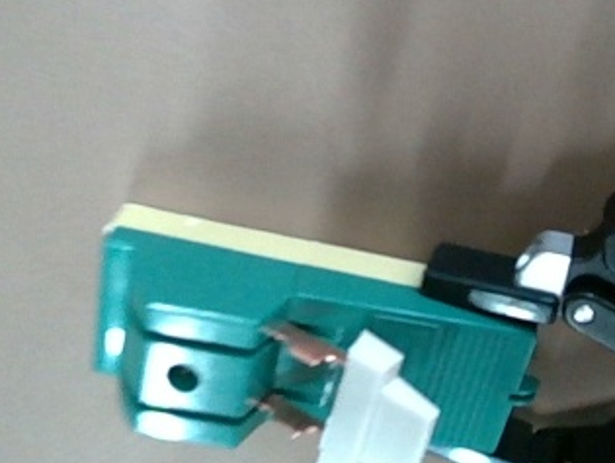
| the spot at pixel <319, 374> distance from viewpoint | 20.4 centimetres |
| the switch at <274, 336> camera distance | 19.1 centimetres |
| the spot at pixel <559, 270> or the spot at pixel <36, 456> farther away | the spot at pixel <36, 456> |
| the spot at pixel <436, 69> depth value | 19.8 centimetres |
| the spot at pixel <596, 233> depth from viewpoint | 18.7 centimetres |
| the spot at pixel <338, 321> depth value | 19.8 centimetres |
